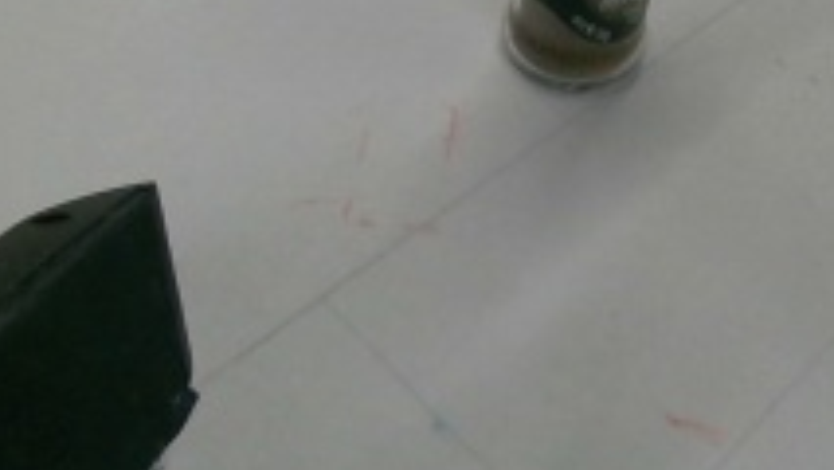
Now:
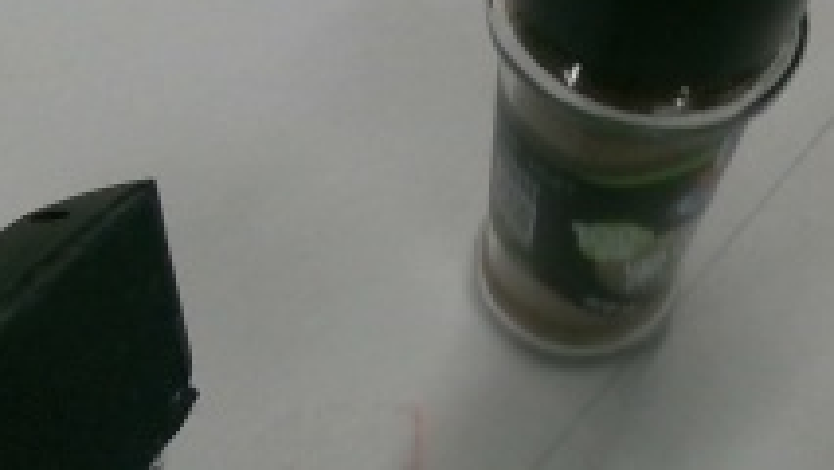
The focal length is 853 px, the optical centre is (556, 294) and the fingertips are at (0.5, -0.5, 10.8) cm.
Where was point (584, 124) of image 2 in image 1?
out of view
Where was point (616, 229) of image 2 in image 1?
out of view
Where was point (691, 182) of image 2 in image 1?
out of view
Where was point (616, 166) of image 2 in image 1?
out of view
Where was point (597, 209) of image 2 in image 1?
out of view
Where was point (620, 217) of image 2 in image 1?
out of view
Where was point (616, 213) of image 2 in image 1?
out of view
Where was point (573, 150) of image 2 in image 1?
out of view
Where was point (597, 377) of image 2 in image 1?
[581, 102]
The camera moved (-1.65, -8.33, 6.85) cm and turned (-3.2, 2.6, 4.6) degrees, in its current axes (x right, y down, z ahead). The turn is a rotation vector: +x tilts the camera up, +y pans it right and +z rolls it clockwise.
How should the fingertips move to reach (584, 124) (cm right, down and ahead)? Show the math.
Match in image 1: out of view, so can't triangulate
Depth by eye ≈ 11.0 cm
Right of the camera = (x - centre x) * depth / focal length = (584 - 556) * 11.0 / 853 = 0.4 cm
Down from the camera = (y - centre y) * depth / focal length = (124 - 294) * 11.0 / 853 = -2.2 cm
Offset = (right, down, depth) - fingertips = (0.4, -2.2, 11.0) - (0.5, -0.5, 10.8) = (-0.1, -1.7, 0.2) cm
Between the fingers? maybe
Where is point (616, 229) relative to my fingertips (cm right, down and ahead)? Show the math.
Match in image 1: out of view, so can't triangulate
Depth by eye ≈ 12.8 cm
Right of the camera = (x - centre x) * depth / focal length = (616 - 556) * 12.8 / 853 = 0.9 cm
Down from the camera = (y - centre y) * depth / focal length = (229 - 294) * 12.8 / 853 = -1.0 cm
Offset = (right, down, depth) - fingertips = (0.9, -1.0, 12.8) - (0.5, -0.5, 10.8) = (0.4, -0.5, 2.0) cm
Between the fingers? no
